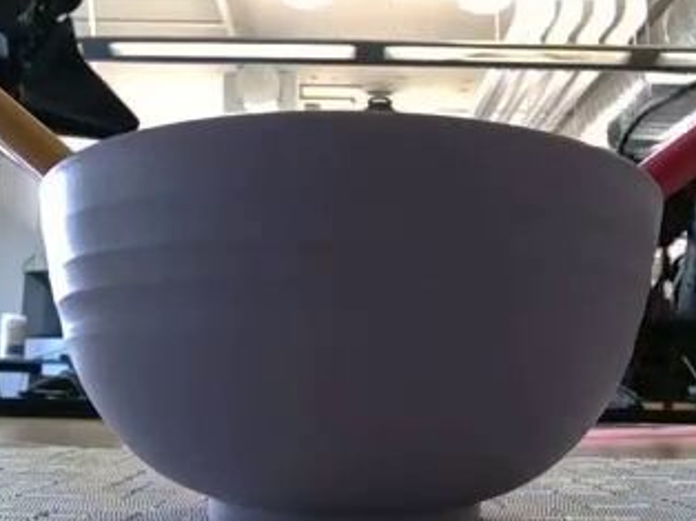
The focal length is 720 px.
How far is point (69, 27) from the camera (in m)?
0.477
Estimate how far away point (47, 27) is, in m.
0.465
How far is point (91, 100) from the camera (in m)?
0.492
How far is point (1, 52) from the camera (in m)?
0.424
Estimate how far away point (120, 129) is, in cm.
52.9
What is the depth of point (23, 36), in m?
0.455
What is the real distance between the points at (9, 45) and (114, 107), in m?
0.094
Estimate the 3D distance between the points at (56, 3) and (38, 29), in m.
0.080
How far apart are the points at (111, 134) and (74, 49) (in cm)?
6.4
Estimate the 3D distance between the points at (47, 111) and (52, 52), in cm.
6.1
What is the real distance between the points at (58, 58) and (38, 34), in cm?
2.6
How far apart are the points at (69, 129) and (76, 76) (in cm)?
4.6
